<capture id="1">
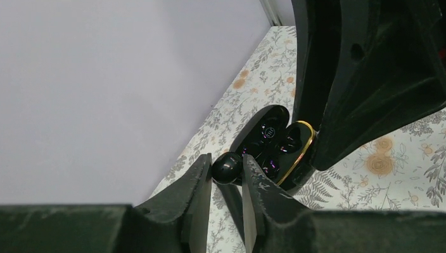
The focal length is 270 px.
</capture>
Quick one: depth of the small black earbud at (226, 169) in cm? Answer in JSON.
{"value_cm": 14.2}
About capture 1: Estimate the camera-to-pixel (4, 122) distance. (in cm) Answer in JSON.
{"value_cm": 48.6}
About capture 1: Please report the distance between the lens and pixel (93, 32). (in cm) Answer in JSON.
{"value_cm": 55.1}
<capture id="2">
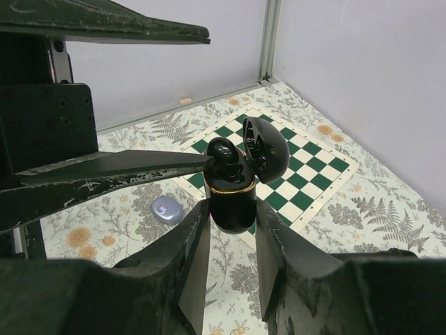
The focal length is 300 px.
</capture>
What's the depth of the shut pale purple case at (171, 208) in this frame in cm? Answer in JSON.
{"value_cm": 57.2}
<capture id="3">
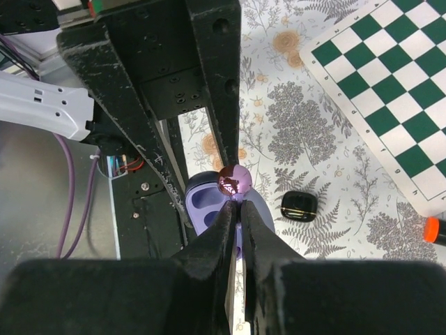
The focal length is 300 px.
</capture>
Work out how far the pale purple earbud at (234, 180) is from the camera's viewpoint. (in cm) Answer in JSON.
{"value_cm": 15.5}
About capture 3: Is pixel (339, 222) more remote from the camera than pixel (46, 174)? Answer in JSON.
{"value": false}
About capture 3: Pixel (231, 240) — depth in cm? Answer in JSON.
{"value_cm": 9.3}
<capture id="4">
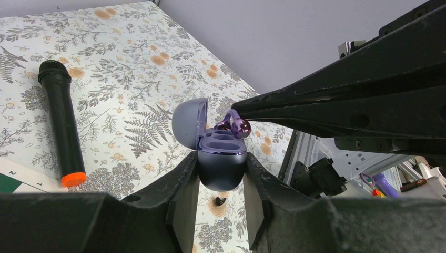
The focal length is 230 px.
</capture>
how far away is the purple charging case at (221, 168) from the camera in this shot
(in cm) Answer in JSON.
{"value_cm": 11.7}
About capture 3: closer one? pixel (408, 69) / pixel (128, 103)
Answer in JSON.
{"value": "pixel (128, 103)"}
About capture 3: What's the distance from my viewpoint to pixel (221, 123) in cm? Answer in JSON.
{"value_cm": 16.5}
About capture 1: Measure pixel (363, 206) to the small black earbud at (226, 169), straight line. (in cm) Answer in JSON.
{"value_cm": 40.3}
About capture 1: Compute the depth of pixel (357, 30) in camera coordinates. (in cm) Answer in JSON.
{"value_cm": 11.0}
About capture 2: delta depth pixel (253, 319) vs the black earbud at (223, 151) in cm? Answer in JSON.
{"value_cm": 30.7}
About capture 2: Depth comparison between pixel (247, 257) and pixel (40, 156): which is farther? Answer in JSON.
{"value": "pixel (247, 257)"}
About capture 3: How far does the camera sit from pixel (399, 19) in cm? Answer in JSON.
{"value_cm": 46.4}
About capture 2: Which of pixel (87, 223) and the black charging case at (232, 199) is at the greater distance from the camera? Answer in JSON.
{"value": "pixel (87, 223)"}
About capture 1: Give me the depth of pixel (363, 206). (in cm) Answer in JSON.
{"value_cm": 45.0}
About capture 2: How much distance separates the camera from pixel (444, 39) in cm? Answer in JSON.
{"value_cm": 49.3}
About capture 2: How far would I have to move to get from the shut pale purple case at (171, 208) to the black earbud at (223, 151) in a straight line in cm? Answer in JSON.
{"value_cm": 44.4}
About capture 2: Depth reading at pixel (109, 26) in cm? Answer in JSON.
{"value_cm": 11.3}
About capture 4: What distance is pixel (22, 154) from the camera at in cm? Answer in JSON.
{"value_cm": 34.4}
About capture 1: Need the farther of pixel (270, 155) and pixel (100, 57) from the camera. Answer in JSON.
{"value": "pixel (100, 57)"}
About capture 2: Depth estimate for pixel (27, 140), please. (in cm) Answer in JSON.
{"value_cm": 14.5}
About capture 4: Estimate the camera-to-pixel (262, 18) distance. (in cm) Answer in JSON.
{"value_cm": 73.8}
